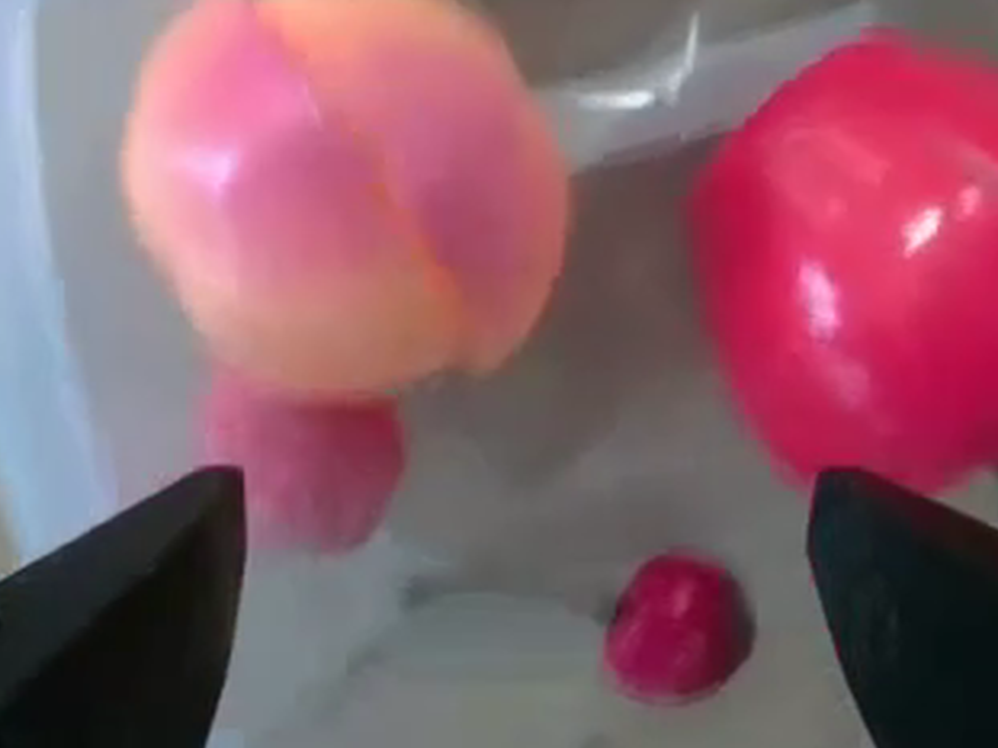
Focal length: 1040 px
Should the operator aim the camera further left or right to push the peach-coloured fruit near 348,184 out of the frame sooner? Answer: Right.
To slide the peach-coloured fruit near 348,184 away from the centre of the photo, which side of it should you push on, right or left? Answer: Right.
